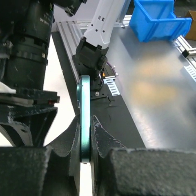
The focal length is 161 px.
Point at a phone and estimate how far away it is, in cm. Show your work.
Position in the image: (85, 116)
Edge pixels: (84, 75), (85, 162)
Span in the image = √((85 − 84)² + (162 − 75)²) = 87 px
Physical span ≈ 6.5 cm
Depth = focal length × physical span ÷ span in the image = 161 × 6.5 ÷ 87 = 12.0 cm
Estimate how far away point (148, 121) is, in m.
0.500
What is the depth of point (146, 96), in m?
0.555
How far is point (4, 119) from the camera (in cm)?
14.5
